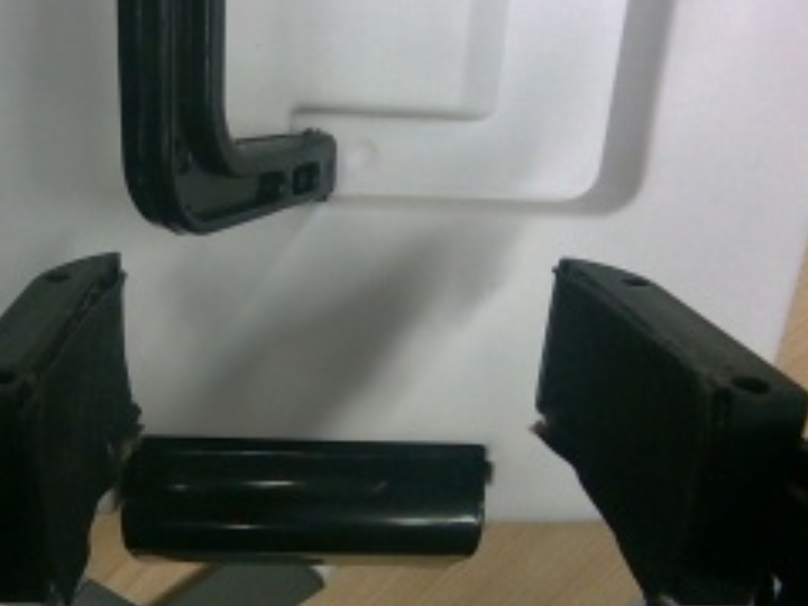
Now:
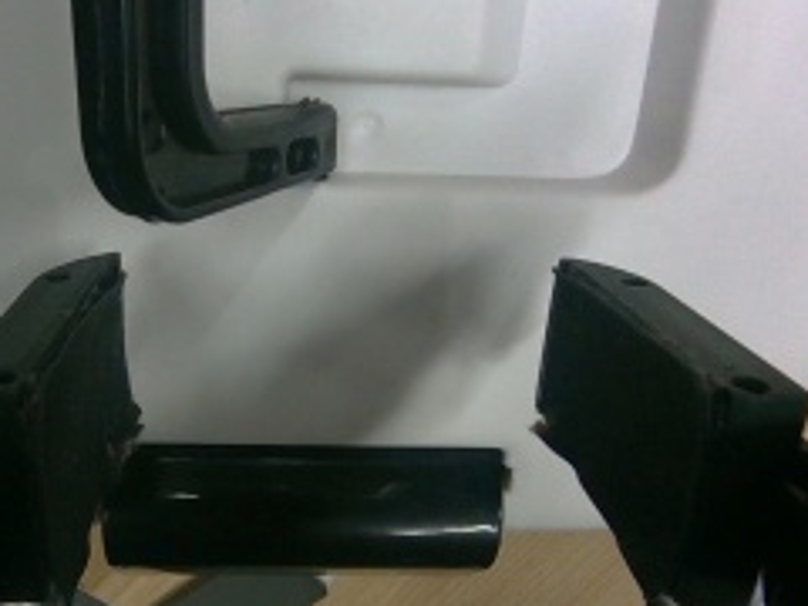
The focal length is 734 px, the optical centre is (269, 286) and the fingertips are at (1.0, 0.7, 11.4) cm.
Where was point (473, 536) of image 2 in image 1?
[458, 526]
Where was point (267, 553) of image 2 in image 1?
[269, 539]
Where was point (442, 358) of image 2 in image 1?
[431, 359]
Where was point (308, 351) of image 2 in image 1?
[310, 352]
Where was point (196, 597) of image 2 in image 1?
[203, 587]
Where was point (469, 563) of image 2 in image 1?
[454, 551]
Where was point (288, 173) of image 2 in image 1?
[293, 194]
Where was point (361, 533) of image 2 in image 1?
[355, 523]
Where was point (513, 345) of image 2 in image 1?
[495, 347]
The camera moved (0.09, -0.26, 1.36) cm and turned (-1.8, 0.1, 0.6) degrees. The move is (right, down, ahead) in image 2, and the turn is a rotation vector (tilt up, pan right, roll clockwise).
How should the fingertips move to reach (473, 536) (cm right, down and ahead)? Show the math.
In image 1: (458, 526)
Lens distortion: small
With the camera's turn undone = (458, 526) rotated by (1.8, -0.1, -0.6) degrees = (457, 499)
Shift in y = 499 - 536 = -37 px
Pixels from centre = 499 - 286 = 213 px
Depth = (focal length * move down - pixels from centre * move ahead) / shift = (734 * (-0.26) - 213 * 1.36) / (-37) = (-190.84 - 289.68) / (-37) = -480.52 / (-37) = 13.0 cm
Right of the camera = (x - centre x) * depth / focal length = (473 - 269) * 13.0 / 734 = 3.6 cm
Down from the camera = (y - centre y) * depth / focal length = (536 - 286) * 13.0 / 734 = 4.4 cm
Offset = (right, down, depth) - fingertips = (3.6, 4.4, 13.0) - (1.0, 0.7, 11.4) = (2.6, 3.7, 1.6) cm
Would closing now pinch that exact spot? no
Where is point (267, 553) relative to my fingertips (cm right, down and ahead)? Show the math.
In image 1: (269, 539)
Lens distortion: small
With the camera's turn undone = (269, 539) rotated by (1.8, -0.1, -0.6) degrees = (270, 513)
Shift in y = 513 - 553 = -40 px
Pixels from centre = 513 - 286 = 227 px
Depth = (focal length * move down - pixels from centre * move ahead) / shift = (734 * (-0.26) - 227 * 1.36) / (-40) = (-190.84 - 308.72) / (-40) = -499.56 / (-40) = 12.5 cm
Right of the camera = (x - centre x) * depth / focal length = (267 - 269) * 12.5 / 734 = 0.0 cm
Down from the camera = (y - centre y) * depth / focal length = (553 - 286) * 12.5 / 734 = 4.5 cm
Offset = (right, down, depth) - fingertips = (0.0, 4.5, 12.5) - (1.0, 0.7, 11.4) = (-1.0, 3.8, 1.1) cm
Would closing now pinch that exact spot? no
